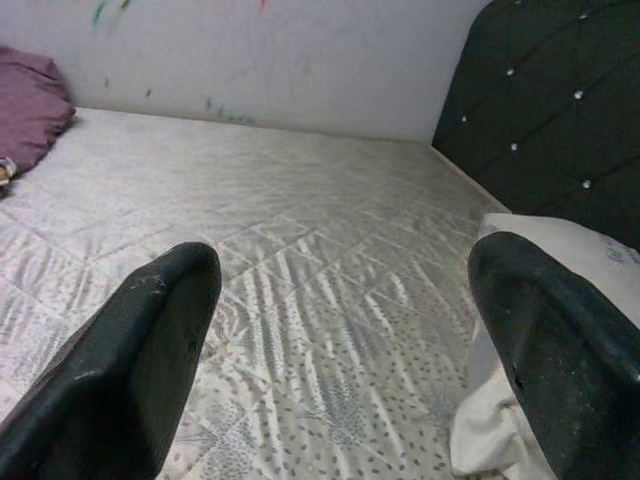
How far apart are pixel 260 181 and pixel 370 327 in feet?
1.755

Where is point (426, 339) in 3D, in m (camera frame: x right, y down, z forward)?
(0.173, 0.165, 0.679)

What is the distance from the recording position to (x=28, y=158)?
89.7cm

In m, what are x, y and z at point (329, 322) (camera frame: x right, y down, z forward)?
(0.011, 0.134, 0.668)

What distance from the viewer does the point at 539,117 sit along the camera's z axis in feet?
3.650

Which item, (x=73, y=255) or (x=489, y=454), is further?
(x=73, y=255)

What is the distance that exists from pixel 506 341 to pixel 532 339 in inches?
0.43

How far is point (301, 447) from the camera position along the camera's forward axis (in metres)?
0.482

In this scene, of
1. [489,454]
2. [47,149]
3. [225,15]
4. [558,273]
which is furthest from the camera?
[225,15]

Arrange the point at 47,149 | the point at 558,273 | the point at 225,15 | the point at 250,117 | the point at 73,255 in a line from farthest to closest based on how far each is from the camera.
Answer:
the point at 250,117 → the point at 225,15 → the point at 47,149 → the point at 73,255 → the point at 558,273

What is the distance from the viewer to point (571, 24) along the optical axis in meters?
1.029

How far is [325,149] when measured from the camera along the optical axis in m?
1.332

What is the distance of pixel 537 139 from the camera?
111.8 centimetres

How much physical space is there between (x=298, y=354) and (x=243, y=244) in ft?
0.941

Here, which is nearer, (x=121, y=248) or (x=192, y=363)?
(x=192, y=363)

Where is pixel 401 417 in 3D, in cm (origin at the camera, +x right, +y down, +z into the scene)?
(10.5, 23.6, 54.3)

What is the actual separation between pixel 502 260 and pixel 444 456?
1.665 feet

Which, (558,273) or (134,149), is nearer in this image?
(558,273)

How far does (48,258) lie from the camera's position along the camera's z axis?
2.195ft

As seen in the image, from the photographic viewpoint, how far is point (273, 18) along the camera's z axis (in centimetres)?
125.3

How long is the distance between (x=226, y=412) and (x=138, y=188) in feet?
1.964

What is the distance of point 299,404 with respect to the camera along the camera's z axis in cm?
53.0
